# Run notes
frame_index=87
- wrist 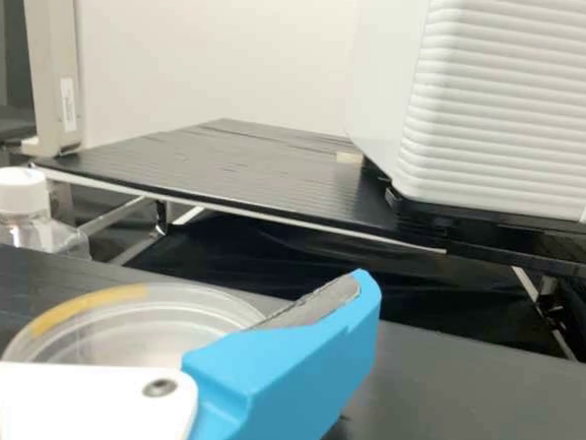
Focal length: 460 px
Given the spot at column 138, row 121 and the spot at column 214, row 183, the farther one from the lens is the spot at column 138, row 121.
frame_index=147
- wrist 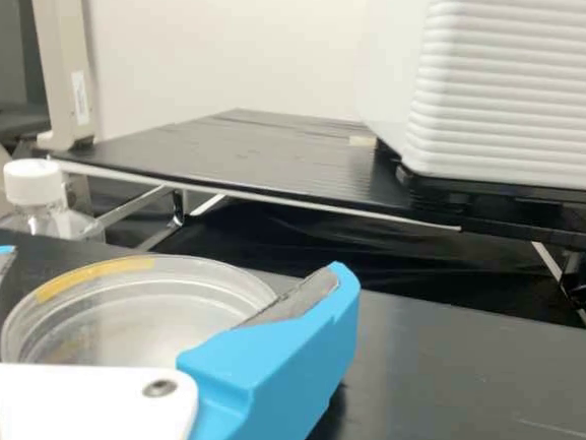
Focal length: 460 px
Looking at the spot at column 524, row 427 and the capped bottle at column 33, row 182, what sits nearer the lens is the spot at column 524, row 427.
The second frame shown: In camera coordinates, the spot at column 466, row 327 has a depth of 21.4 cm.
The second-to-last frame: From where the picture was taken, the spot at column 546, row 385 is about 20.6 cm away.
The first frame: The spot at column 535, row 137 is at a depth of 29.9 cm.
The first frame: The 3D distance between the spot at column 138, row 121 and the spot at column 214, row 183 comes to 82.8 cm.
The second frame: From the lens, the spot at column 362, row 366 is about 18.3 cm away.
